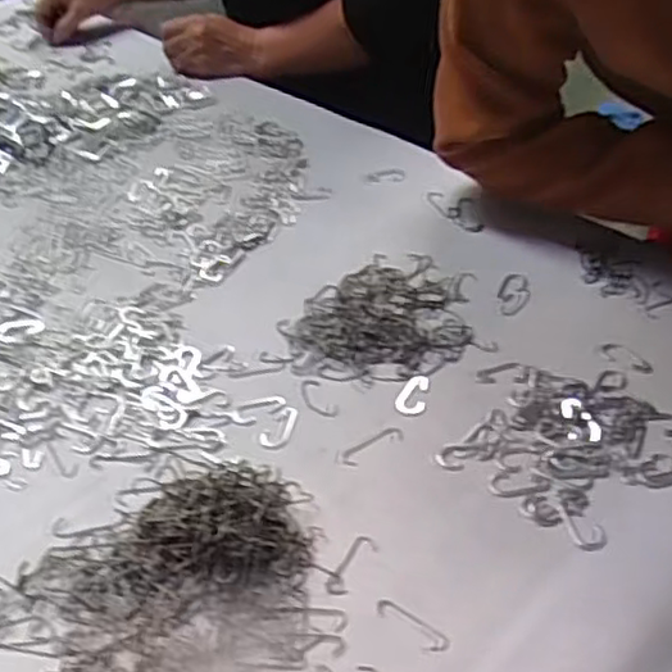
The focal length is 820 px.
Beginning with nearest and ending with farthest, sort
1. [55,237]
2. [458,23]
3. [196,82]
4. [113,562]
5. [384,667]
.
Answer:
[384,667] → [113,562] → [458,23] → [55,237] → [196,82]

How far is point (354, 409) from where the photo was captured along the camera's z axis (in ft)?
1.848

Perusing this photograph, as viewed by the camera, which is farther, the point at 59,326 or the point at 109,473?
the point at 59,326

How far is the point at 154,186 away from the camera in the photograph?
80.5cm

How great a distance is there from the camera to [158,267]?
0.698 metres

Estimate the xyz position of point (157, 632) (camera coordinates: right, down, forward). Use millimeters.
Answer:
(-98, 162, 441)

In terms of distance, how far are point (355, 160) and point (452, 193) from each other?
107mm

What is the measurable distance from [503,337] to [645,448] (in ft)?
0.430

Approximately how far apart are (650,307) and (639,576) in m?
0.239

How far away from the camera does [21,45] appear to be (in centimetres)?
111.4

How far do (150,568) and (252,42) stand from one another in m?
0.701

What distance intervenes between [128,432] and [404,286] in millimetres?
245

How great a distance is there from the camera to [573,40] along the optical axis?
24.22 inches

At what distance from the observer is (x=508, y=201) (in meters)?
0.687

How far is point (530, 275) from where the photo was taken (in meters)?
0.662

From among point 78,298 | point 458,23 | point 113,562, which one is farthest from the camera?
point 78,298

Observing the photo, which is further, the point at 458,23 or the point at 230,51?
the point at 230,51

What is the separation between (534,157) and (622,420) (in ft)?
0.740

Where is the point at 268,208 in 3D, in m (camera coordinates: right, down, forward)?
(-0.062, -0.117, 0.756)

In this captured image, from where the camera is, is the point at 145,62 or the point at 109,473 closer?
the point at 109,473

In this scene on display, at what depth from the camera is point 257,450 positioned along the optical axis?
0.539 m

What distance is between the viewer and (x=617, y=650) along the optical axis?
0.427m

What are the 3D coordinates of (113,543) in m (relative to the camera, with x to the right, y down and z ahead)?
(-0.132, 0.123, 0.481)
